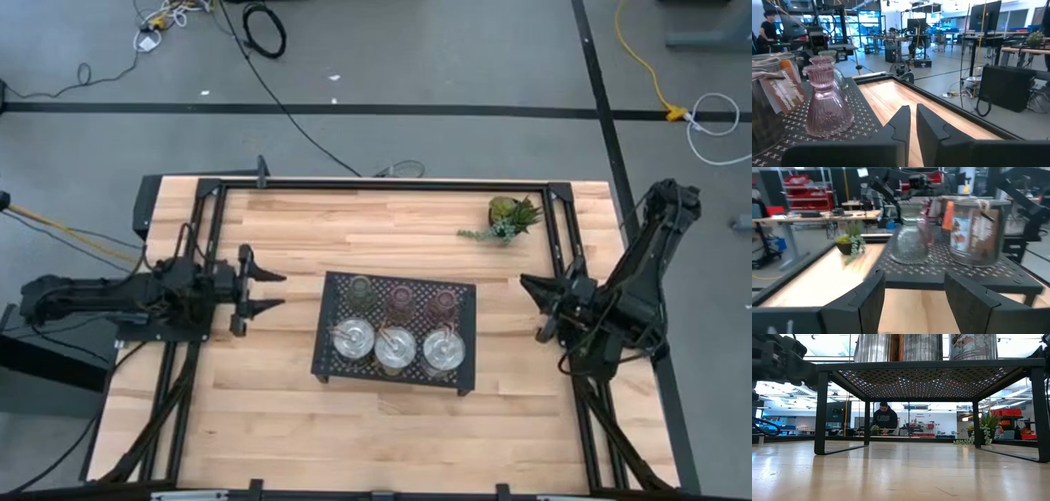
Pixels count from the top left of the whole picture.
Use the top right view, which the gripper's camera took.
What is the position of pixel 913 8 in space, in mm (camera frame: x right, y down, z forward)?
(497, -2812, 5565)

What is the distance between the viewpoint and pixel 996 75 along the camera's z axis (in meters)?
2.25

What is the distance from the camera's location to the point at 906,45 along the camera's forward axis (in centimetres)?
489.2

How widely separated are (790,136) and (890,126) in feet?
0.68

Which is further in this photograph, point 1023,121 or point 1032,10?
point 1032,10

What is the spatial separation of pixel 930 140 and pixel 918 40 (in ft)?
14.02

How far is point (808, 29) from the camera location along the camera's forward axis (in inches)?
22.19

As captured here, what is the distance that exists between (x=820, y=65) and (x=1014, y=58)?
366.6 cm

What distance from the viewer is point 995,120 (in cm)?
195.6

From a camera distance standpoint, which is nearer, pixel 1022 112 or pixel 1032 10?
pixel 1022 112

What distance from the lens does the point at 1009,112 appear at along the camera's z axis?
213.6 centimetres

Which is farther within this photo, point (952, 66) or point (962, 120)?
point (952, 66)

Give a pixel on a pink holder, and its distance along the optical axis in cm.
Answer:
(824,99), 21.2 cm

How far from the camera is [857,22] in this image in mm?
5418

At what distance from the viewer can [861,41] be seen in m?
5.67

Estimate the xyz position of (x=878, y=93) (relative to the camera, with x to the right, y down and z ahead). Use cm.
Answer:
(-10.1, 4.3, 69.4)

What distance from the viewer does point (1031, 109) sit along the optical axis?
7.128 ft

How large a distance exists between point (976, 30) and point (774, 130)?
2849 millimetres
